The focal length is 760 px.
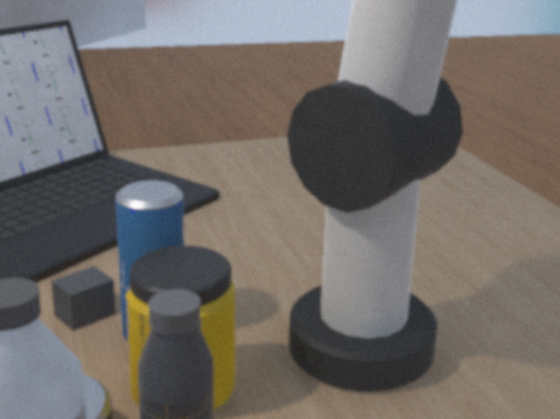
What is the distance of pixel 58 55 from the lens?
1.004m

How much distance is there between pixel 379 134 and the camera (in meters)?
0.519

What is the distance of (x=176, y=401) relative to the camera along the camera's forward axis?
1.514ft

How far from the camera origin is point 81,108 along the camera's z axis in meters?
1.026

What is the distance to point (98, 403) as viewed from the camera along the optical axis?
1.760ft

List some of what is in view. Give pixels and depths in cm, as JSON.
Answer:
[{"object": "bottle", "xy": [176, 405], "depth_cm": 46.3}]

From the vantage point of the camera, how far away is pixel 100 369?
63.1 cm

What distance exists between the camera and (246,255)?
2.678ft

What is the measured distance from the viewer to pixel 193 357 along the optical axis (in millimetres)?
460
